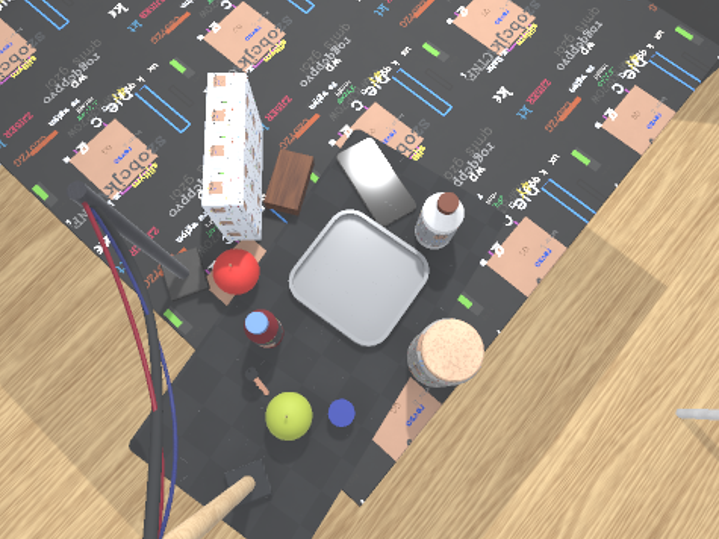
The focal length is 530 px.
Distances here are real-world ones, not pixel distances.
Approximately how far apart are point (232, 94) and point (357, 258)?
1.036 ft

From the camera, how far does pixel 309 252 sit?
0.851 meters

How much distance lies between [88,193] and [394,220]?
1.609ft

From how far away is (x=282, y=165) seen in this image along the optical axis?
2.861 feet

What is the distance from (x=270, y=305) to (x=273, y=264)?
0.068 metres

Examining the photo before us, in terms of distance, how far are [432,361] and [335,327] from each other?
0.200 metres

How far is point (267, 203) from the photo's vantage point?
2.822ft

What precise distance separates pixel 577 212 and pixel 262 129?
21.77 inches

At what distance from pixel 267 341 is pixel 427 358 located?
0.228 meters

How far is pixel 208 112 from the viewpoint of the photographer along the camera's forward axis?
2.443 feet

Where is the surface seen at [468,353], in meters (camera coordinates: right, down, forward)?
(0.139, 0.107, 0.687)

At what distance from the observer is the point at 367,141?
2.980 feet

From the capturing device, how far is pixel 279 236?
2.863 ft

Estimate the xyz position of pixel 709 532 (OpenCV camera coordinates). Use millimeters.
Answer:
(985, 740, 1558)

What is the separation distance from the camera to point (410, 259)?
86.5cm

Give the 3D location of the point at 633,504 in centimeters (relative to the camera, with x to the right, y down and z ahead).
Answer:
(78.3, 67.3, 157.0)

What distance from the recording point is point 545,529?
1.548m

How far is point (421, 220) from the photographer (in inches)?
31.73
